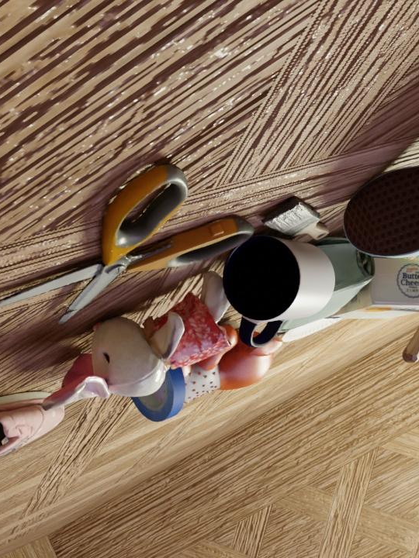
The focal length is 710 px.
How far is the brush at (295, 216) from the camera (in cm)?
67.9
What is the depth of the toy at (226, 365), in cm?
91.1
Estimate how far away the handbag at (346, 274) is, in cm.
82.7
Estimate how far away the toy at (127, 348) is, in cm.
67.2
